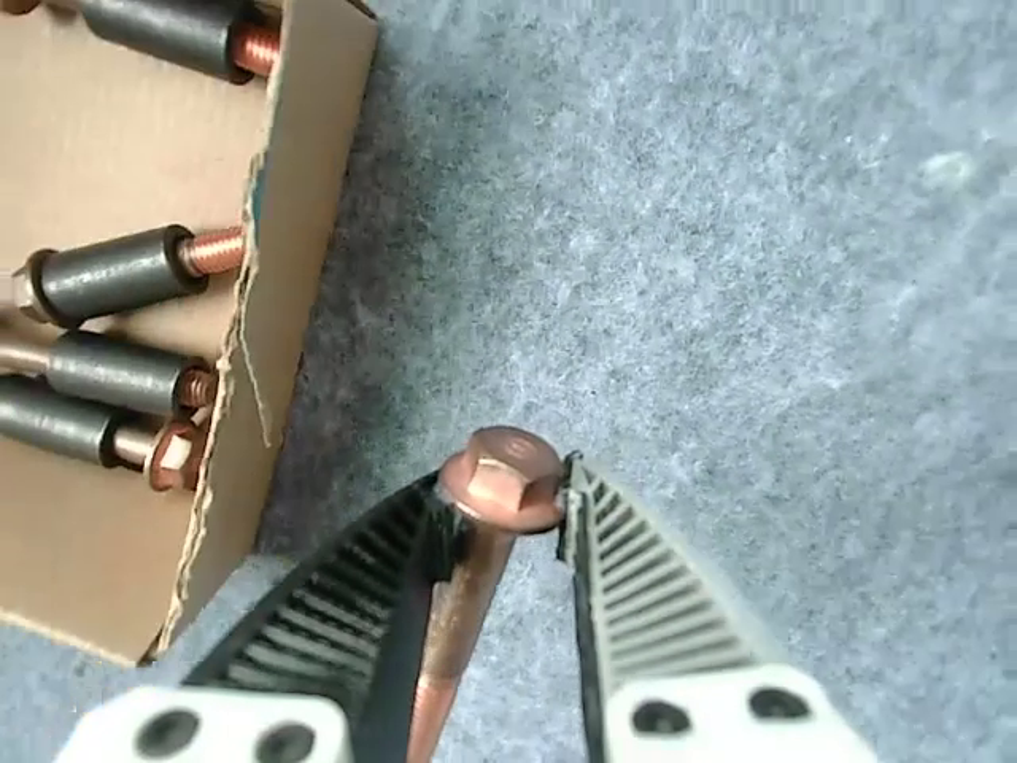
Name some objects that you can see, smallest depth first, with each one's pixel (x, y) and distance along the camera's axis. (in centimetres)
1. bolt with black sleeve: [231, 40], 15.5 cm
2. bolt with black sleeve: [67, 288], 17.3 cm
3. cardboard box: [100, 140], 18.0 cm
4. bolt with black sleeve: [85, 364], 18.0 cm
5. bolt with black sleeve: [169, 455], 18.5 cm

